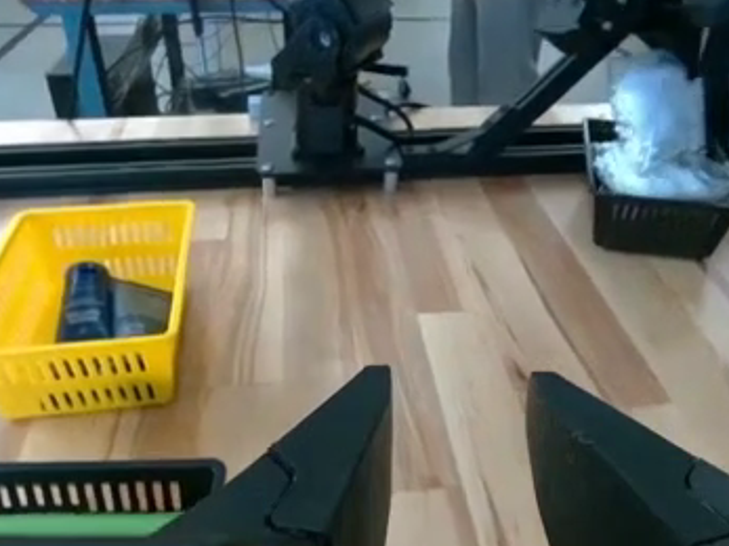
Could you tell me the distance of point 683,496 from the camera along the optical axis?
0.207ft

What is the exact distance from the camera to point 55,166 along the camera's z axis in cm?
63.7

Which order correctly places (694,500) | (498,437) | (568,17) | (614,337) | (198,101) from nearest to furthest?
(694,500) → (498,437) → (614,337) → (568,17) → (198,101)

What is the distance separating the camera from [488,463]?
0.345 meters

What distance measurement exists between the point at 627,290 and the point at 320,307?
21.7 centimetres

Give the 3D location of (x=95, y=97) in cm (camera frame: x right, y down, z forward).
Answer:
(-62.0, -40.6, 162.2)

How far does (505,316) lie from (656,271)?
133 millimetres

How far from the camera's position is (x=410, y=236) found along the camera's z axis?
0.544 metres

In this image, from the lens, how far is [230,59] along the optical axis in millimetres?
2758

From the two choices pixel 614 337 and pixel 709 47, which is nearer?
pixel 614 337

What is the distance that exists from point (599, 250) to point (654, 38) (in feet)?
0.539

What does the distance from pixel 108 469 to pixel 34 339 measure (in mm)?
181

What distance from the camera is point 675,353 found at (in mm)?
416

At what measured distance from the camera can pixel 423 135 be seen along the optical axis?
65.7 cm

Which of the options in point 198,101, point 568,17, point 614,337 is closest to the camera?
point 614,337

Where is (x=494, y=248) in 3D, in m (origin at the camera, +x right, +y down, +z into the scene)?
(0.102, -0.019, 0.526)

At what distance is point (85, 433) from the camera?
36.9 centimetres

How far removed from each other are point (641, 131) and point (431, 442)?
12.20 inches

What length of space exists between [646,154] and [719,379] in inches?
7.44

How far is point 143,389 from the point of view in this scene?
1.227ft

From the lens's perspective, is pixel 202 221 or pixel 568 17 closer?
pixel 568 17

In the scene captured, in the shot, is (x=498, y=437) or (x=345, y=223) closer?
(x=498, y=437)

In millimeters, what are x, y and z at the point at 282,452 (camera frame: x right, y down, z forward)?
(-9, 20, 76)
